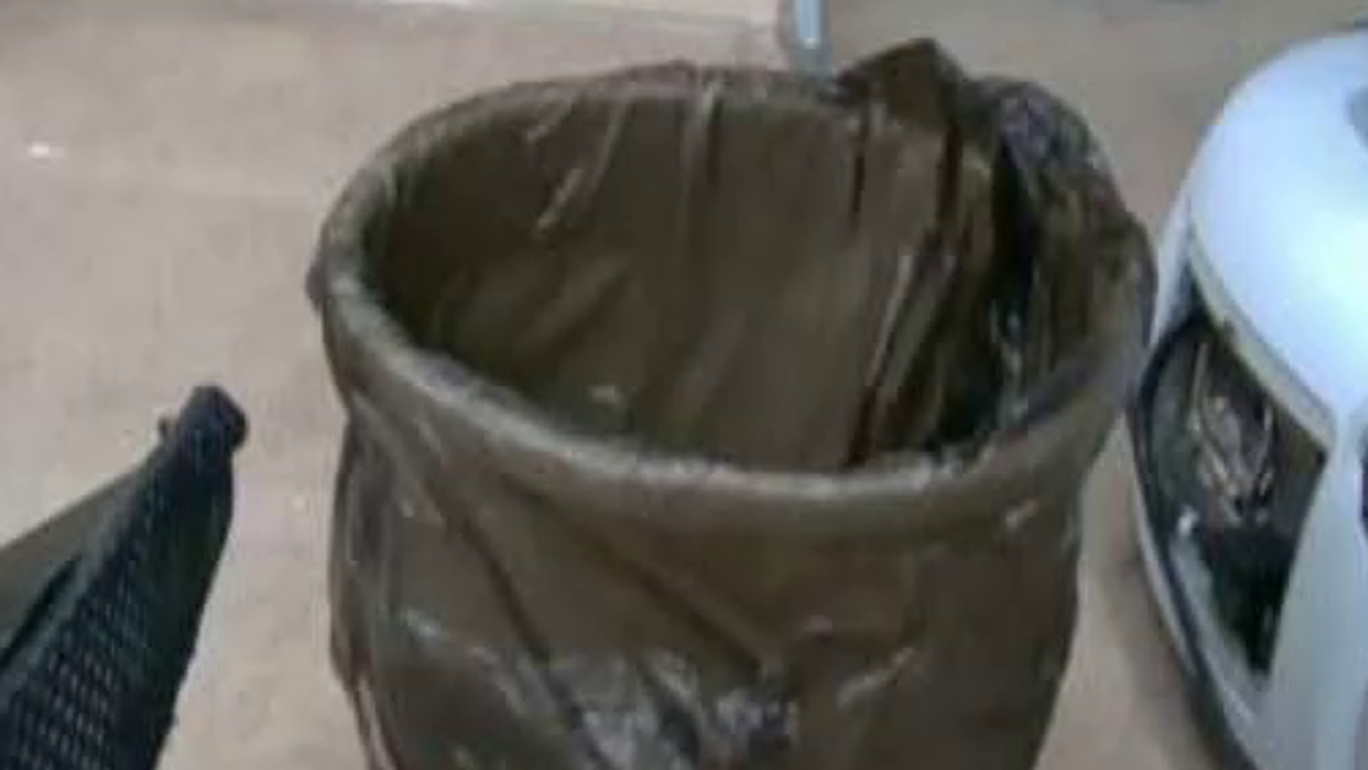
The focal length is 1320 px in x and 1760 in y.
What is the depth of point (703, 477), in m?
0.311
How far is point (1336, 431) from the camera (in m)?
0.572
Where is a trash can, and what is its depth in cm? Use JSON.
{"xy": [716, 632], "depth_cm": 33.0}
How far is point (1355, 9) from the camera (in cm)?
182.4
